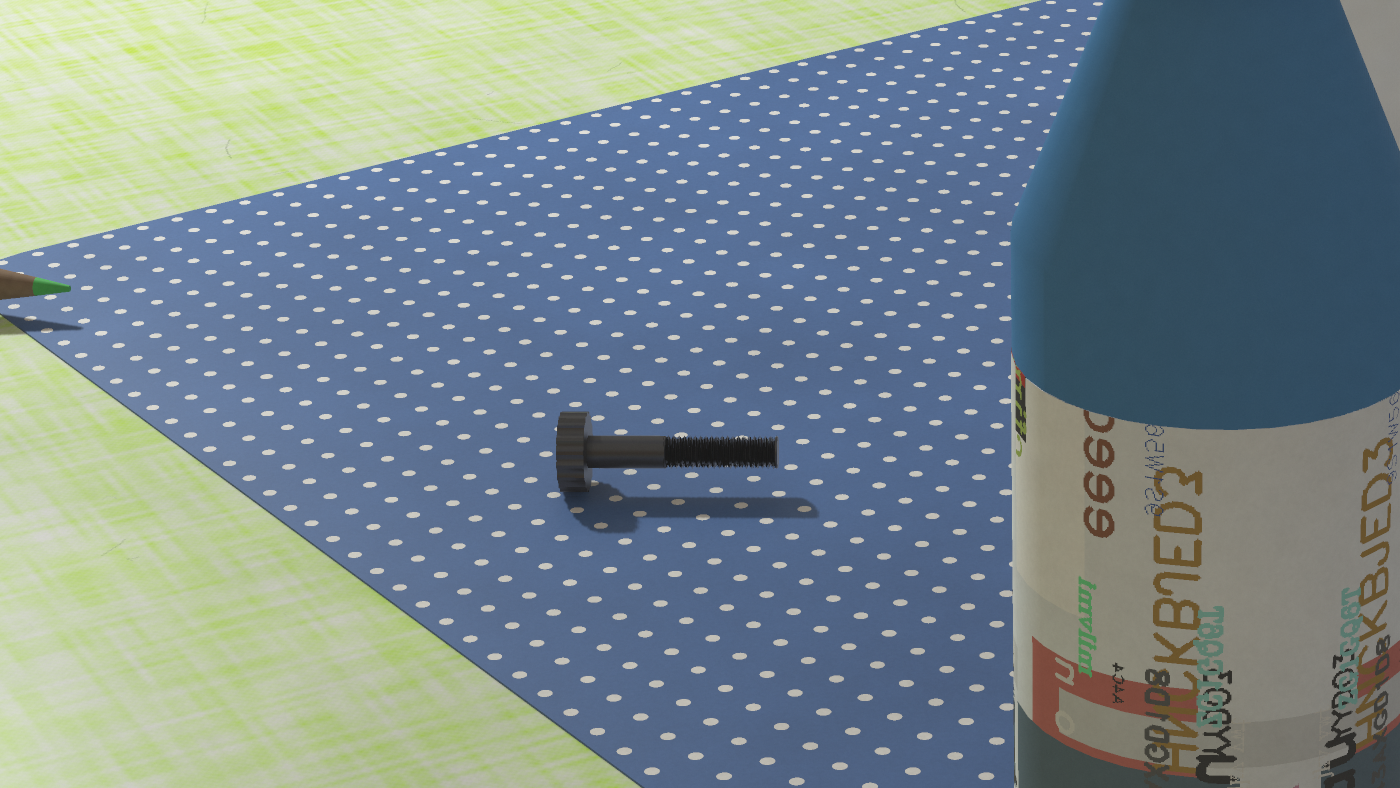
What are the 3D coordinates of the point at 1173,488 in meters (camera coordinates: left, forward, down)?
(-0.058, 0.484, 0.012)

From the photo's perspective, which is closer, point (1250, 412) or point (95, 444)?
point (1250, 412)

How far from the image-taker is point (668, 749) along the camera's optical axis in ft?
2.023

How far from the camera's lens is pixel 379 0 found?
0.977 meters

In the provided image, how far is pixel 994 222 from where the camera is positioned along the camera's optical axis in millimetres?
820

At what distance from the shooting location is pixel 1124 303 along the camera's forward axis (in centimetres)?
47.8

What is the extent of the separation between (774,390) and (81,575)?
139mm

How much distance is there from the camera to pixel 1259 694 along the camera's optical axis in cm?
49.4

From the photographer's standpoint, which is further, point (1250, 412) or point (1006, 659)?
point (1006, 659)

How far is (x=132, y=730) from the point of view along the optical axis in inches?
24.81

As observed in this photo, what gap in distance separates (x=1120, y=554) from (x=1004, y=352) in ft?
0.876

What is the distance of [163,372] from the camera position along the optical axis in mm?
764

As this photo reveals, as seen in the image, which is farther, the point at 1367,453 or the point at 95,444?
the point at 95,444

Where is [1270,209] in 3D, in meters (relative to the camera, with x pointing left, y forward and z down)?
(-0.068, 0.473, -0.022)

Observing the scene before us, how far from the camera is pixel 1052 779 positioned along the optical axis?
51.3 cm

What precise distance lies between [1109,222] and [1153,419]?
2.5cm
